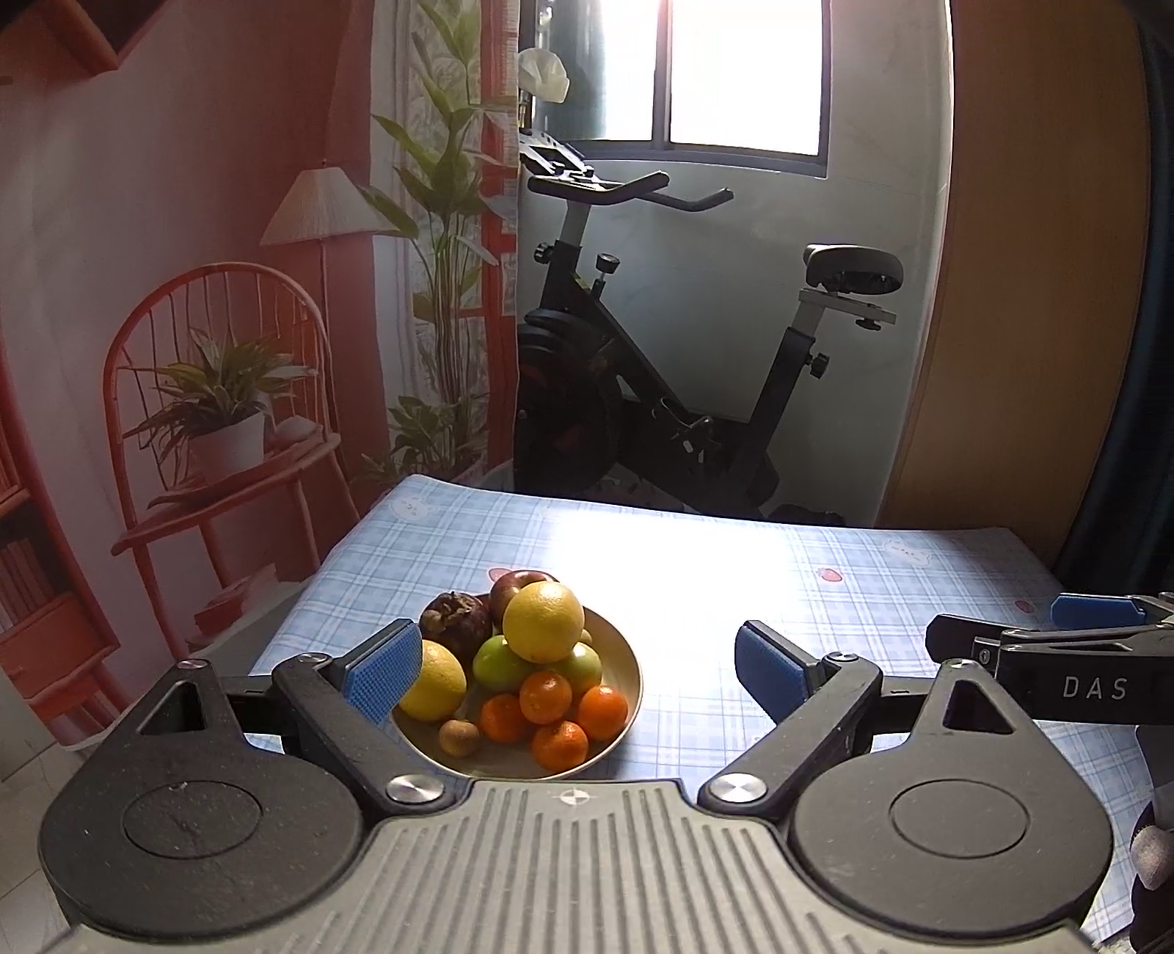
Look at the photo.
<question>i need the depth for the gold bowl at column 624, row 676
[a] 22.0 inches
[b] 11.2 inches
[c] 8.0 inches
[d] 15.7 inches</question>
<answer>d</answer>
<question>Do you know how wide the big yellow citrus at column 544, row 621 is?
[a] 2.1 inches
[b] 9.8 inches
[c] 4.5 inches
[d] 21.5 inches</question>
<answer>a</answer>
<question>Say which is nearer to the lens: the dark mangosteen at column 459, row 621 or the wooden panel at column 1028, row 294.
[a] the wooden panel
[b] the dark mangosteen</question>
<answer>b</answer>
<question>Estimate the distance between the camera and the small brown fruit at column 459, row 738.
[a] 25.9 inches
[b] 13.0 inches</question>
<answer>b</answer>
